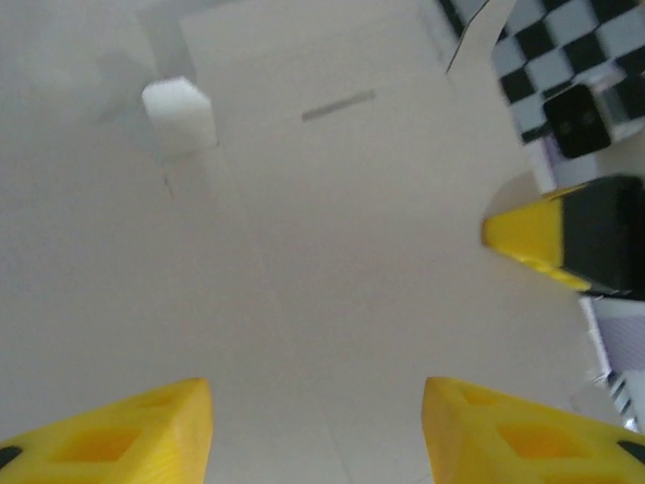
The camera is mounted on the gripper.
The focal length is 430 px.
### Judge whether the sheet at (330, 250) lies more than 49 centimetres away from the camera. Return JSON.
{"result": false}

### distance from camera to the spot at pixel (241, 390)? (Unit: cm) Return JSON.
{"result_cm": 21.0}

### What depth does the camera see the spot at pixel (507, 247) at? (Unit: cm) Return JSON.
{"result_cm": 22.3}

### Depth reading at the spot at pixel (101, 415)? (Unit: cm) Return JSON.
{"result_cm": 7.2}

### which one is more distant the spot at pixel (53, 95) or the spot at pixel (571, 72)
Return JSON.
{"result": "spot at pixel (571, 72)"}

